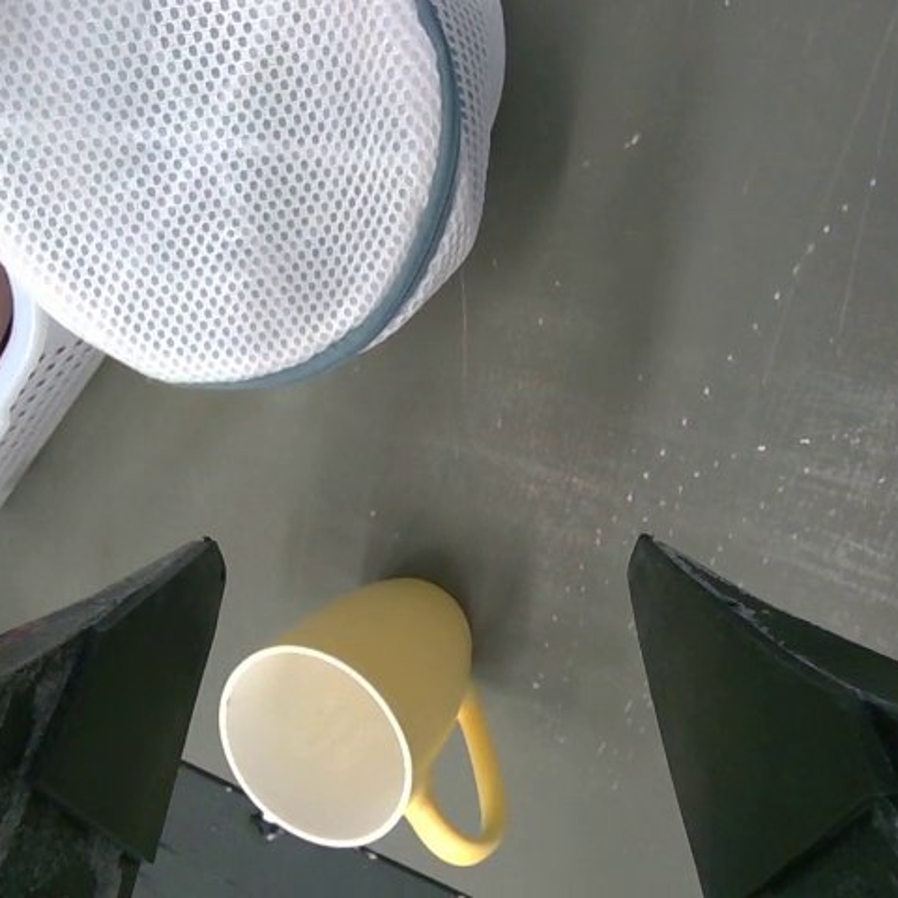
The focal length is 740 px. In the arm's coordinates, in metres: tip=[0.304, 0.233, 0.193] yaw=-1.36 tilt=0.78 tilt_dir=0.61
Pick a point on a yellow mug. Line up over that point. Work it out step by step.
Yellow mug: at (337, 719)
Going straight down, the gripper lands at: (578, 439)
Error right in the picture ≈ -0.084 m
Error up in the picture ≈ -0.114 m
Picture right, in the arm's axes = (cos(yaw), sin(yaw)) = (cos(-1.36), sin(-1.36)) = (0.209, -0.978)
Picture up, in the arm's axes = (-sin(yaw), cos(yaw)) = (0.978, 0.209)
Move = error right × picture right + error up × picture up = -0.084 × (0.209, -0.978) + (-0.114) × (0.978, 0.209) = (-0.129, 0.058) m
Target = tip + move = (0.304, 0.233) + (-0.129, 0.058) = (0.175, 0.291) m
Distance to move = √((-0.129)² + 0.058²) = 0.141 m
Lined up before moving (within 0.02 m)? 0.141 ≥ 0.02, so no
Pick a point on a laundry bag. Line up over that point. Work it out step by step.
Laundry bag: at (229, 188)
Going straight down, the gripper lands at: (578, 439)
Error right in the picture ≈ -0.090 m
Error up in the picture ≈ 0.087 m
Picture right, in the arm's axes = (cos(yaw), sin(yaw)) = (cos(-1.36), sin(-1.36)) = (0.209, -0.978)
Picture up, in the arm's axes = (-sin(yaw), cos(yaw)) = (0.978, 0.209)
Move = error right × picture right + error up × picture up = -0.090 × (0.209, -0.978) + 0.087 × (0.978, 0.209) = (0.066, 0.106) m
Target = tip + move = (0.304, 0.233) + (0.066, 0.106) = (0.370, 0.339) m
Distance to move = √(0.066² + 0.106²) = 0.125 m
Lined up before moving (within 0.02 m)? 0.125 ≥ 0.02, so no
